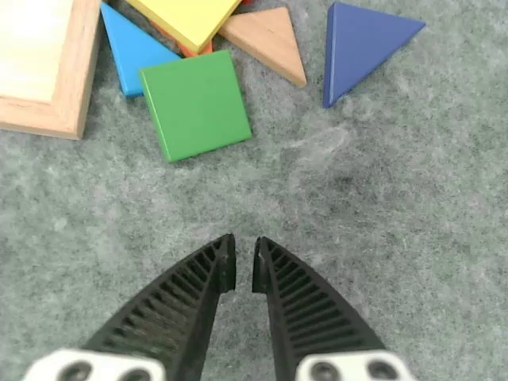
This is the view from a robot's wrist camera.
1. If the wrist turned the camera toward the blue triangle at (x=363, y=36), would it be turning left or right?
Right.
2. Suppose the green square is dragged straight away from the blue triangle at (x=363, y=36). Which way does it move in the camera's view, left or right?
Left.
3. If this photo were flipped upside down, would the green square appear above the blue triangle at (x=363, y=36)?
Yes.
